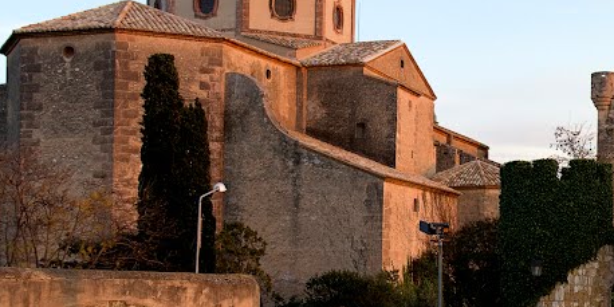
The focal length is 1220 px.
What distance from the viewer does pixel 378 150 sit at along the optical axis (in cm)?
4474

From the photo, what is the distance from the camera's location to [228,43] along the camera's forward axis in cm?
4038

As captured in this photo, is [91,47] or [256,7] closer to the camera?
[91,47]

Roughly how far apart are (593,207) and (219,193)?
1300 cm

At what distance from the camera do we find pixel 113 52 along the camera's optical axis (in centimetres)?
3868

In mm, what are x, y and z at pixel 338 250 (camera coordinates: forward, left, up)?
(37938, -979, -2989)

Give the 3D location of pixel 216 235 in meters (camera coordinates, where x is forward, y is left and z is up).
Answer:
(37.37, 2.71, -2.47)

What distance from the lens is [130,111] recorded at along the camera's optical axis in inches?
1513

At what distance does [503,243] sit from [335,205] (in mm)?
7543

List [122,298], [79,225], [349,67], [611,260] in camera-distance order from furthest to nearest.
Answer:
1. [349,67]
2. [79,225]
3. [611,260]
4. [122,298]

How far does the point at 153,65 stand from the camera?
35.7 m

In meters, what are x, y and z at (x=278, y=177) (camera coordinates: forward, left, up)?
(39.18, 0.90, -0.77)

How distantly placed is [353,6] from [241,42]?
972 cm

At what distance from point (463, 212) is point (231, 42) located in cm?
1094

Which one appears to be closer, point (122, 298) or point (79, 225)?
point (122, 298)

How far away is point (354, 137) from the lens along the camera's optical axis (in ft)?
148

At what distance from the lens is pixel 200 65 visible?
131ft

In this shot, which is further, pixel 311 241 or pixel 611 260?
pixel 311 241

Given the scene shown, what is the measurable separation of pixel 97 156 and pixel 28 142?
7.62 feet

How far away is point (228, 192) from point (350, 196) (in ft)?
13.9

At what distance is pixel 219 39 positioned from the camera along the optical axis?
40068mm

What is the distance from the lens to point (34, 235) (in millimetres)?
33290

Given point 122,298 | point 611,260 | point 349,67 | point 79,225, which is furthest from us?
point 349,67
